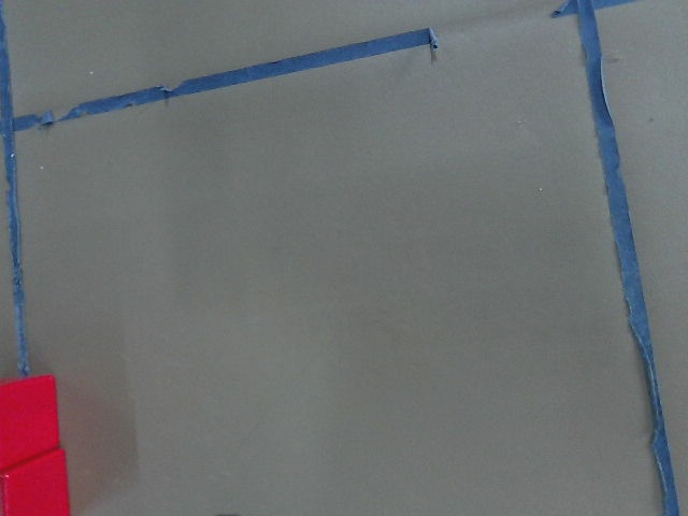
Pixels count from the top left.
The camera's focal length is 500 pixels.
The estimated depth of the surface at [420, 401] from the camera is 30.0 cm.
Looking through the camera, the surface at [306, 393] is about 31.2 cm away.
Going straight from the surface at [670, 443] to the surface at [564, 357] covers 7.1 cm.
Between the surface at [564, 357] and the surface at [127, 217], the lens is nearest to the surface at [564, 357].
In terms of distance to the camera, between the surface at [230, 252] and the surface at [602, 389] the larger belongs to the surface at [230, 252].
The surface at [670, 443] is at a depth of 27.4 cm.
